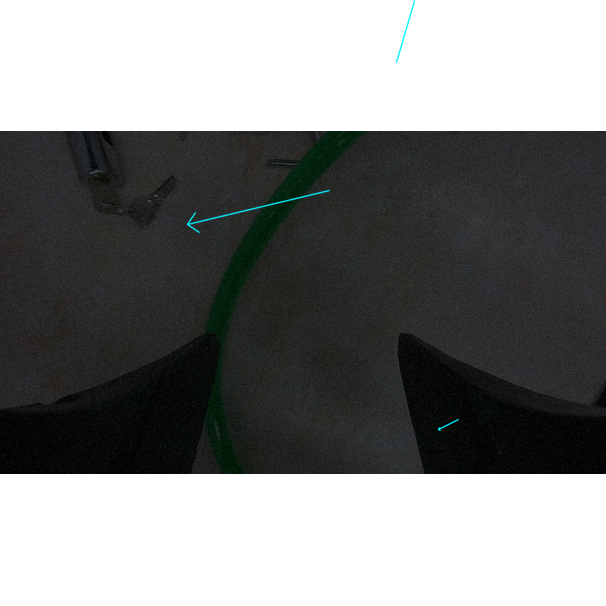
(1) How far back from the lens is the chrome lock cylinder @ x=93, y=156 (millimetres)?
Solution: Approx. 188 millimeters.
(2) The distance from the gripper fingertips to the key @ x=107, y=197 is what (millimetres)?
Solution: Approx. 163 millimeters.
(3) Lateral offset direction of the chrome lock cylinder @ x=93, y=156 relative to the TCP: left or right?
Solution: Left.
